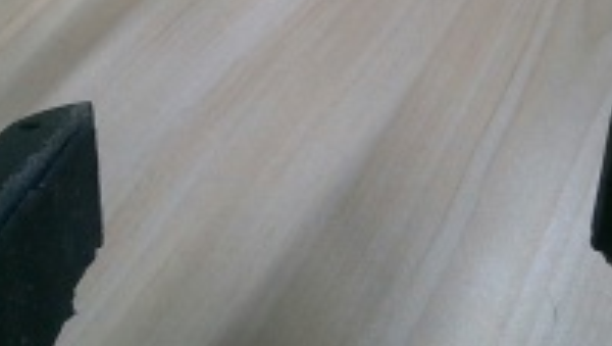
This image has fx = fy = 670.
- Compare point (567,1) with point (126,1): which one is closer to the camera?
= point (126,1)
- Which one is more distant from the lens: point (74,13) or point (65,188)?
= point (74,13)
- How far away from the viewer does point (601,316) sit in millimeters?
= 162
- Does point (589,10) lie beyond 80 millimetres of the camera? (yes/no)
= Yes
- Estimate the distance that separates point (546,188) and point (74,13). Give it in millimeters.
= 125
